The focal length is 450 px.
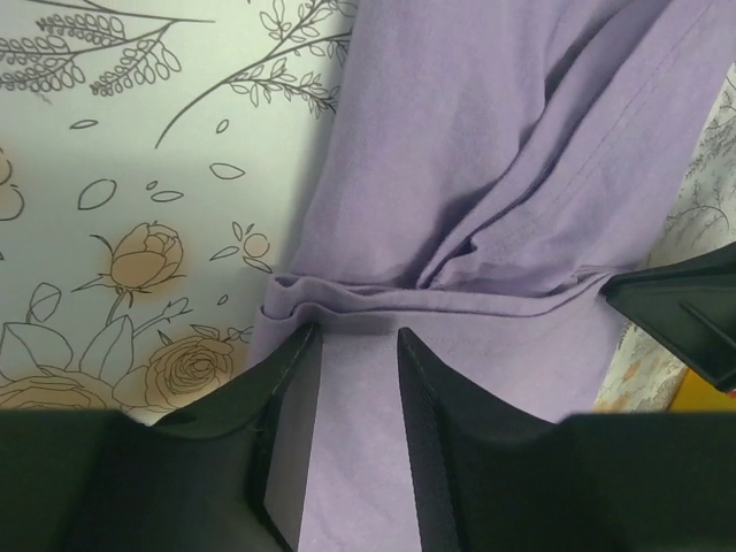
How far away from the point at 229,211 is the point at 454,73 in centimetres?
8.1

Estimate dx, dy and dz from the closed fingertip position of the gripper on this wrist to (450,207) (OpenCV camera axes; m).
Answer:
(0.034, -0.044, 0.010)

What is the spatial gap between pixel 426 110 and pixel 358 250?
48 mm

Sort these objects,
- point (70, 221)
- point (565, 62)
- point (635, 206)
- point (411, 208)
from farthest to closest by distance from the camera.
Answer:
point (635, 206) → point (565, 62) → point (411, 208) → point (70, 221)

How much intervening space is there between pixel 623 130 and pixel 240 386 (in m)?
0.198

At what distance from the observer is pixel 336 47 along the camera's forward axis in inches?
4.70

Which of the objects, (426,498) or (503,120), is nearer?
(426,498)

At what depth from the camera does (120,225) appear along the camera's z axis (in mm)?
108

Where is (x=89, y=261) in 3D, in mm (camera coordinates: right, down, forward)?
(-65, -4, 108)

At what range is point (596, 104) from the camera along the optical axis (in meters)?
0.181

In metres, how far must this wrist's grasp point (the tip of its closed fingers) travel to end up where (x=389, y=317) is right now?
0.013

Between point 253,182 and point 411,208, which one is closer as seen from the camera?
point 253,182

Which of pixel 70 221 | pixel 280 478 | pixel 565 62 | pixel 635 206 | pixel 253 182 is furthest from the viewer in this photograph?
pixel 635 206

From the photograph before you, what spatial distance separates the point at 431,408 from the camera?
0.265 ft

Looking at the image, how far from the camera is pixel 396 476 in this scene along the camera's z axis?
19.9 cm

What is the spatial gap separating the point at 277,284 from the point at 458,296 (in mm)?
67

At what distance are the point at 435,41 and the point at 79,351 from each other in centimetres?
13.0

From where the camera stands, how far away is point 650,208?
243 millimetres

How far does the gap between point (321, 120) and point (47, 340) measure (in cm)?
9.1

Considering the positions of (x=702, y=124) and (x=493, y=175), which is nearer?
(x=493, y=175)

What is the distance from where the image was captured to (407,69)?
5.09 inches

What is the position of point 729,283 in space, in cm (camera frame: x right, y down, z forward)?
(19.2, 0.2, 23.1)

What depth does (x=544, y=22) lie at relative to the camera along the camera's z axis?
153mm

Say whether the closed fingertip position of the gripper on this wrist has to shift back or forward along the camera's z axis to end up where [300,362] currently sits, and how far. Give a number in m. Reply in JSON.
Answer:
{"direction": "back", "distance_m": 0.041}

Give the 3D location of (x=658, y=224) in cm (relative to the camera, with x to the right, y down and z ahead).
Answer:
(17.4, -3.2, 25.9)

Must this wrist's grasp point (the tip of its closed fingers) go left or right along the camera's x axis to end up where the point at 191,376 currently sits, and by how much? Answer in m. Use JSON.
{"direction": "left", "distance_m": 0.050}

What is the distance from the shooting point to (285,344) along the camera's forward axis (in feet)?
0.394
